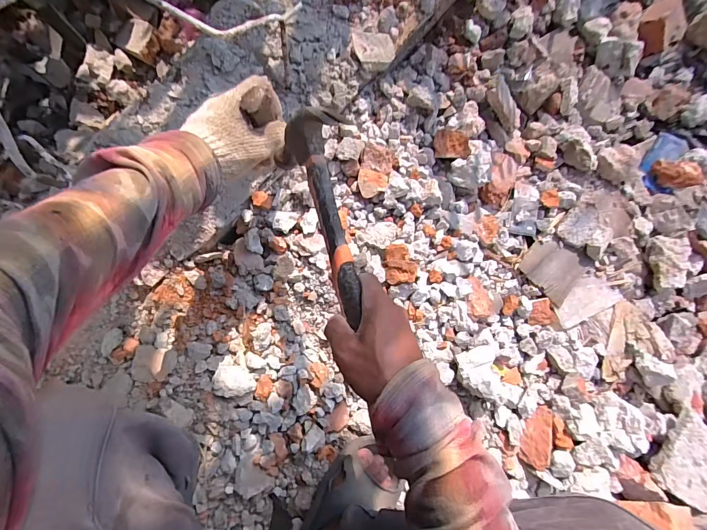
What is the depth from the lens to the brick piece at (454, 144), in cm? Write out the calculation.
Edge pixels: (433, 144), (468, 144)
Real size across the view ~ 6.1 cm
Apparent size = 468 - 433 = 35 px
Focal length ~ 370 px
Distance = focal length * real size / apparent size = 370 * 6.1 / 35 = 64.5 cm
